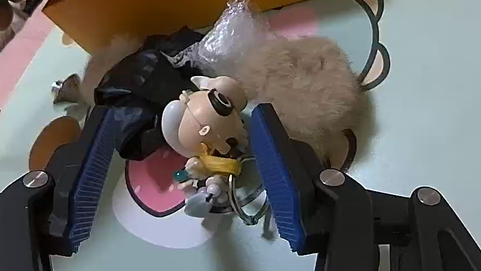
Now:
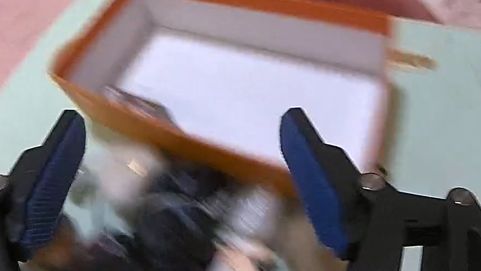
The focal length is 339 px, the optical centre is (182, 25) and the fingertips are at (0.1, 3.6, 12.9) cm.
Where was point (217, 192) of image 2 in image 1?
[190, 45]
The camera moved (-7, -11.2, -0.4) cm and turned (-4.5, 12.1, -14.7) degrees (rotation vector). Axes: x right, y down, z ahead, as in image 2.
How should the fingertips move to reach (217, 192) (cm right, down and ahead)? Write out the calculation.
Match in image 1: (190, 45)
Lens distortion: too large to triangulate
Estimated depth ≈ 19.9 cm
Right of the camera ≈ 2.3 cm
Down from the camera ≈ 10.8 cm
Offset = (right, down, depth) − fingertips = (2.3, 10.8, 19.9) − (0.1, 3.6, 12.9) = (2.2, 7.2, 7.0) cm
Between the fingers? no
